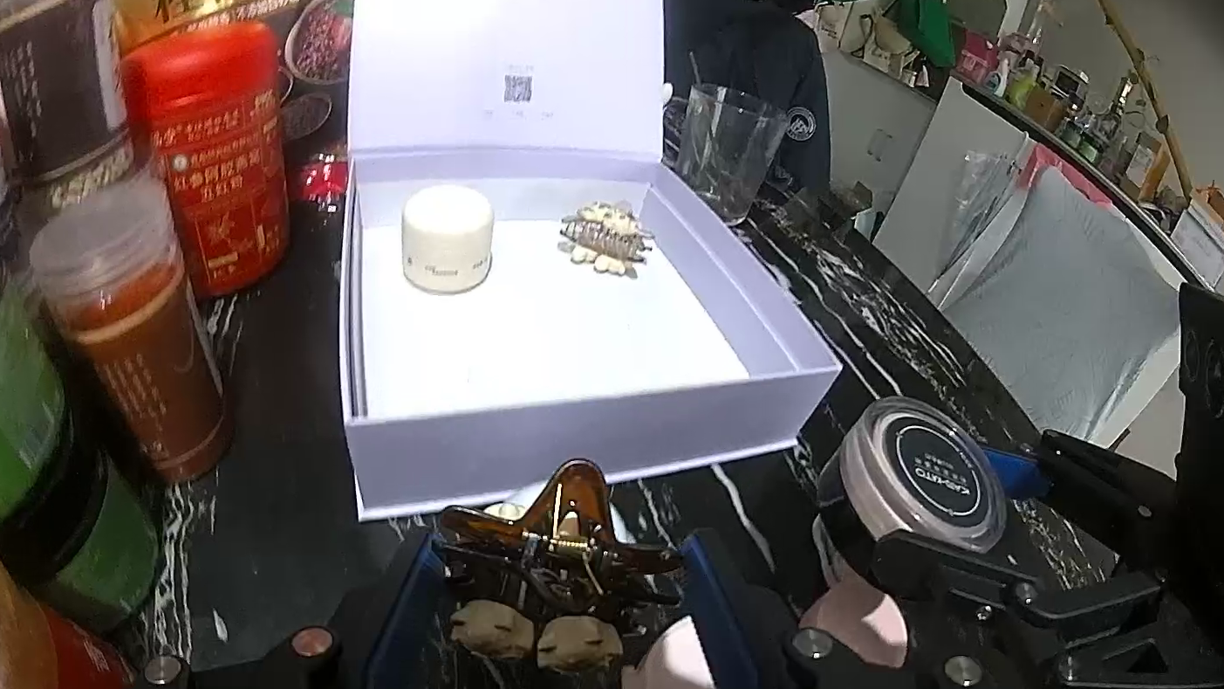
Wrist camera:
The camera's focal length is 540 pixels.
For which would a laser rangefinder at the camera measure a longer light flight time: the cream jar or the black KATO-KATO lid? -> The cream jar
Would lifting the black KATO-KATO lid straight up in the picture leave it on the left side of the image? -> No
Sweeping your eyes right to left across the picture, which one do you see second, the black KATO-KATO lid or the pearl hair clip? -> The pearl hair clip
